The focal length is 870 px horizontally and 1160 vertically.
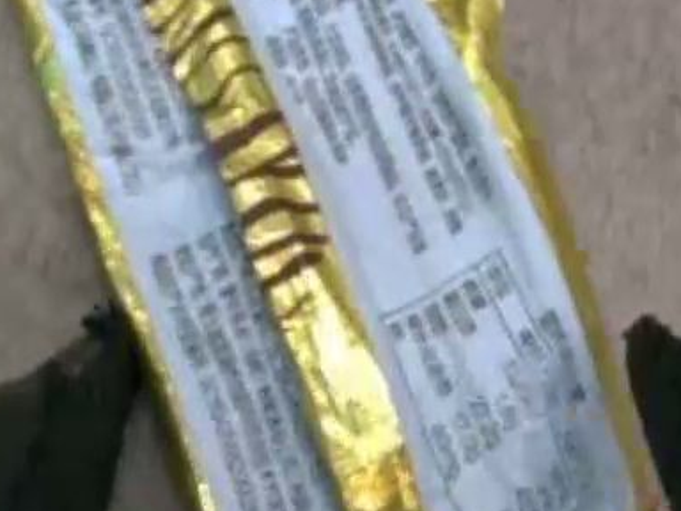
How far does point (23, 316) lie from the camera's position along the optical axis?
0.125 meters

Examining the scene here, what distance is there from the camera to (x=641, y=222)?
152 mm

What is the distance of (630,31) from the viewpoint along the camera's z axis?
6.52 inches

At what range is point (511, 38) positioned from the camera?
156 millimetres

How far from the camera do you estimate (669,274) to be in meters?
0.150

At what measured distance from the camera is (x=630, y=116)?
159mm

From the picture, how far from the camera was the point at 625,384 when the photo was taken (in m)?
0.138
